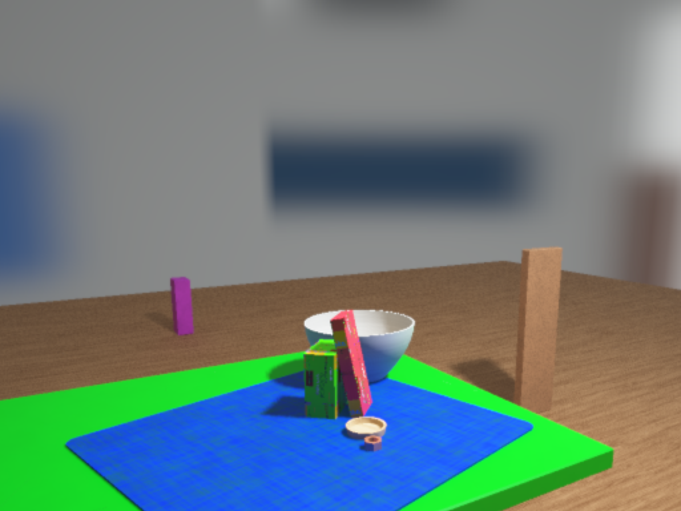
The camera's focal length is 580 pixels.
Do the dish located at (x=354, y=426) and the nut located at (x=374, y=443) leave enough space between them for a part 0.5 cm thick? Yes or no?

yes

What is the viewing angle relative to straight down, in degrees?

approx. 83 degrees

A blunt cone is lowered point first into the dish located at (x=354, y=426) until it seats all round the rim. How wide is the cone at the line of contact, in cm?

approx. 4.4 cm

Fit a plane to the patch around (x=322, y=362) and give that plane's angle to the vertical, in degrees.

approx. 1 degree

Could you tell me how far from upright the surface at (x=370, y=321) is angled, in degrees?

approx. 15 degrees

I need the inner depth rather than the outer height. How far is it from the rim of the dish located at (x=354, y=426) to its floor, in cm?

approx. 0.7 cm

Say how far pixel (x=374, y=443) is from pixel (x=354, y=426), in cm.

approx. 7.1 cm

